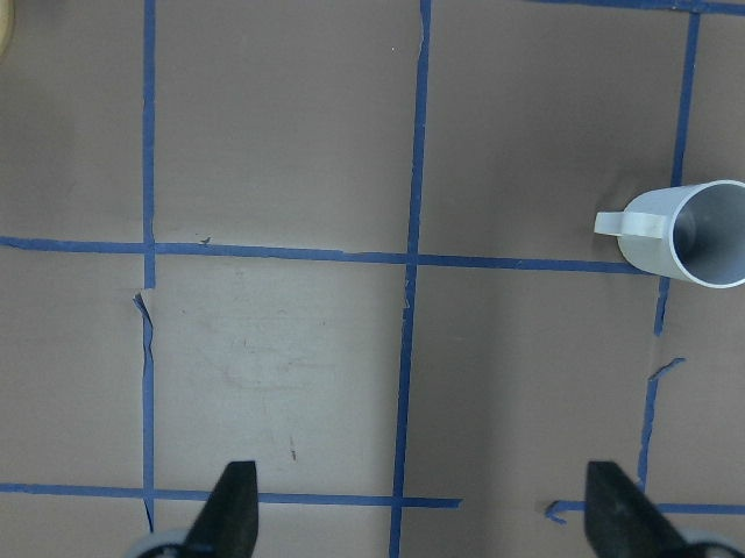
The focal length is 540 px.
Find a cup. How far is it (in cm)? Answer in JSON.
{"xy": [692, 220], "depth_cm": 49.9}
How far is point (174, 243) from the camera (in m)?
0.492
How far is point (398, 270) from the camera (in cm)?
50.1
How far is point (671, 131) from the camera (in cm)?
49.4
